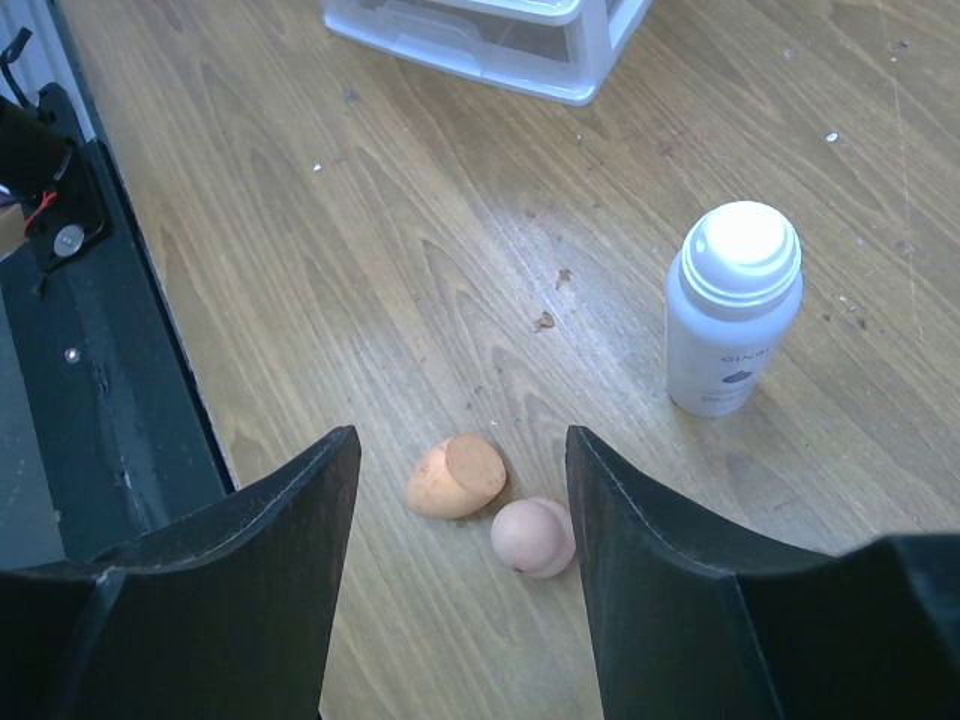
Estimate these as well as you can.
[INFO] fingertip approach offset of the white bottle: 4.4 cm.
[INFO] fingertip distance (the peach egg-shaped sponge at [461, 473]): 14.8 cm.
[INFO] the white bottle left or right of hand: Right.
